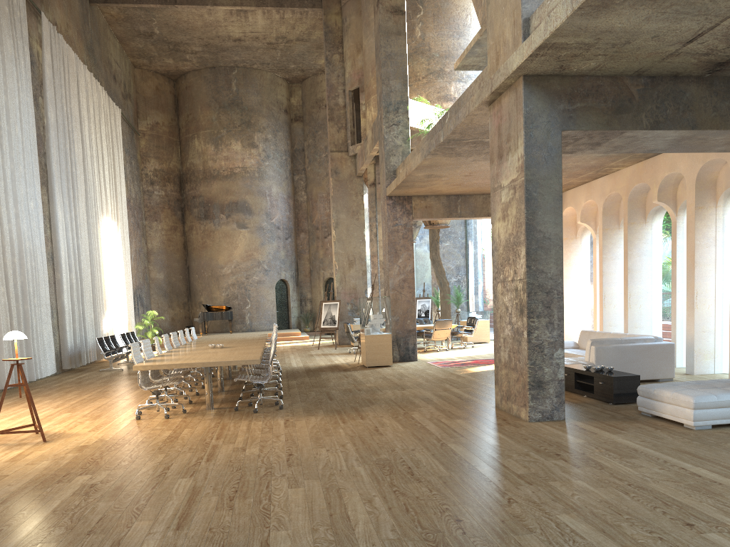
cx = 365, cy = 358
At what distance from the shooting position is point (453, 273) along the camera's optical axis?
70.1 feet

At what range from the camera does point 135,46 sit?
2405 cm

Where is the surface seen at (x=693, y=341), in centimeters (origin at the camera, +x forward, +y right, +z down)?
(1050, 551, -28)

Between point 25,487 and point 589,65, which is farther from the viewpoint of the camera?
point 589,65

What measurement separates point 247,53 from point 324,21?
573cm

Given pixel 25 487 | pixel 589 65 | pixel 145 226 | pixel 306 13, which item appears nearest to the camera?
pixel 25 487

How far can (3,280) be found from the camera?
39.6 feet

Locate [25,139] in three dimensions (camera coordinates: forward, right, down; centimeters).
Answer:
(1355, -735, -472)

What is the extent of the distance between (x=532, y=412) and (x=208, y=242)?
22.6m

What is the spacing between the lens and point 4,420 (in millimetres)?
8785

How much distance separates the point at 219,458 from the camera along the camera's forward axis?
607 cm

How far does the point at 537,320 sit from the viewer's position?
7.10 metres

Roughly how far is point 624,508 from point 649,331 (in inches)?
368

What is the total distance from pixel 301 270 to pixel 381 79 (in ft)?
51.7

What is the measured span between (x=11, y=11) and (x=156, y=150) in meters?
13.9

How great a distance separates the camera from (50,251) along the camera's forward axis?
49.9ft

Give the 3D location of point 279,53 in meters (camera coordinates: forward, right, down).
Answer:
(25.29, -3.44, -12.30)

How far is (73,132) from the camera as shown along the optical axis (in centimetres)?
1690

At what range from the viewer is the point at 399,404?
874 cm

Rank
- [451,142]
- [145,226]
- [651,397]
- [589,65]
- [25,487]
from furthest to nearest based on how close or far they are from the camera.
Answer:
[145,226], [451,142], [651,397], [589,65], [25,487]

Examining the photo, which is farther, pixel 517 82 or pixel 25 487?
pixel 517 82

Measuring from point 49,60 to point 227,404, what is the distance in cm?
1140
